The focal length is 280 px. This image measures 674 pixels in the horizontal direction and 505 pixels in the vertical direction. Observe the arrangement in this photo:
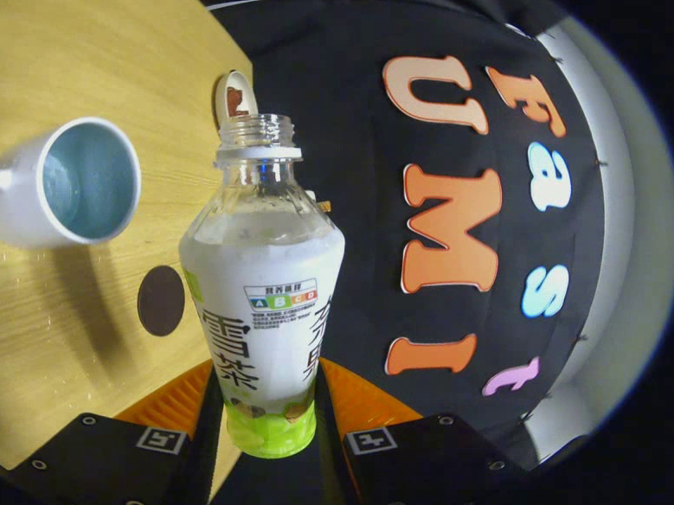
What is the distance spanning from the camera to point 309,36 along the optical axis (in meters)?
0.673

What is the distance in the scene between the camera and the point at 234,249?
0.075m

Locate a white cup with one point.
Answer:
(56, 186)

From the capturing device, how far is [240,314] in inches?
3.23

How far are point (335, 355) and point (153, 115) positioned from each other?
2.530 ft

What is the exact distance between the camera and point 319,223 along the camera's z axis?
9.1 centimetres

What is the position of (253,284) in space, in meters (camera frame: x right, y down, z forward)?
(-0.023, 0.010, 0.077)

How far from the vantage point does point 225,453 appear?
470 millimetres

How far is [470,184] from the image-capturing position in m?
0.706

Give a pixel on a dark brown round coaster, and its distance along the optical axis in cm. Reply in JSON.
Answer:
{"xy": [160, 300], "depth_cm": 32.2}

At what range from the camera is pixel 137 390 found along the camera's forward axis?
0.246 metres

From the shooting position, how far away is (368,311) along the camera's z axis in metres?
0.741

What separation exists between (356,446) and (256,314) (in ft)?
0.199

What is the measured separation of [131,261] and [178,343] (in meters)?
0.176

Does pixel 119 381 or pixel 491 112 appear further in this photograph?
pixel 491 112

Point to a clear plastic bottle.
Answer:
(264,286)

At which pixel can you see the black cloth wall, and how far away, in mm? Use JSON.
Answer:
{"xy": [350, 138], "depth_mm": 703}

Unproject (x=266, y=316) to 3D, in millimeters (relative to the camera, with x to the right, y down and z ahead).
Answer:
(-21, 23, 83)

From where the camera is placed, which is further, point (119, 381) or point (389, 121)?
point (389, 121)

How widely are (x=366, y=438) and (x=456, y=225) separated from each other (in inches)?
28.61

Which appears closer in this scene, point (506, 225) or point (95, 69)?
point (95, 69)
